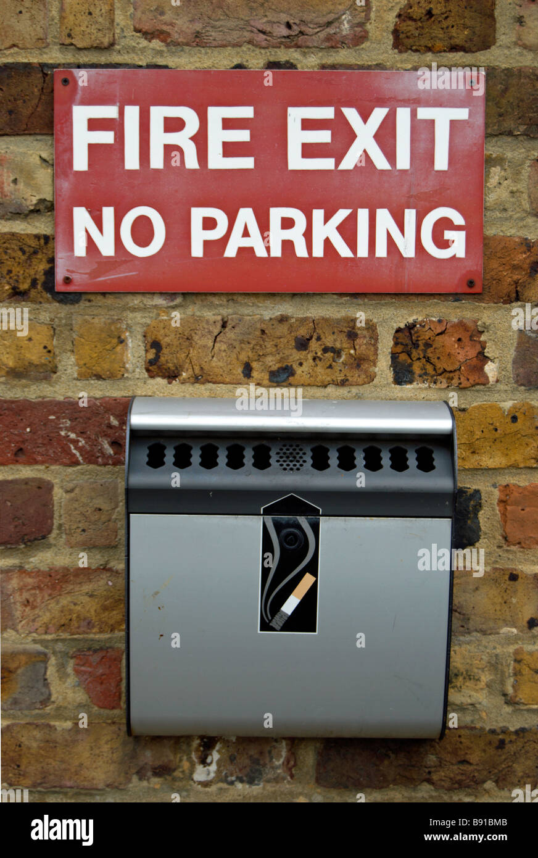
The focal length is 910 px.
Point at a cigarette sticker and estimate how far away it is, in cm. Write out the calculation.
Pixel: (289, 568)
Edges: (287, 631), (291, 496)
Span in pixels = sqrt((291 - 287)^2 + (631 - 496)^2) = 135 px
Actual span ≈ 12.3 cm
Distance = focal length * actual span / span in pixels = 910 * 12.3 / 135 = 82.9 cm
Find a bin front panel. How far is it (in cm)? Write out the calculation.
Pixel: (285, 662)
Edges: (131, 626), (445, 634)
Span in pixels = sqrt((445 - 131)^2 + (634 - 626)^2) = 314 px
Actual span ≈ 28.7 cm
Distance = focal length * actual span / span in pixels = 910 * 28.7 / 314 = 83.2 cm
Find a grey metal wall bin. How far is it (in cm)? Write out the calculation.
Pixel: (287, 569)
Edges: (264, 734), (313, 402)
Span in pixels = sqrt((313 - 264)^2 + (734 - 402)^2) = 336 px
Actual span ≈ 30.6 cm
Distance = focal length * actual span / span in pixels = 910 * 30.6 / 336 = 82.9 cm
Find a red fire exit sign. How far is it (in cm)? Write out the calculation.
Pixel: (270, 182)
Edges: (57, 178), (480, 182)
Span in pixels = sqrt((480 - 57)^2 + (182 - 178)^2) = 423 px
Actual span ≈ 41.5 cm
Distance = focal length * actual span / span in pixels = 910 * 41.5 / 423 = 89.3 cm
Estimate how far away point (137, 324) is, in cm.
91.2
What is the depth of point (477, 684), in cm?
92.4
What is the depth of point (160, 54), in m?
0.90
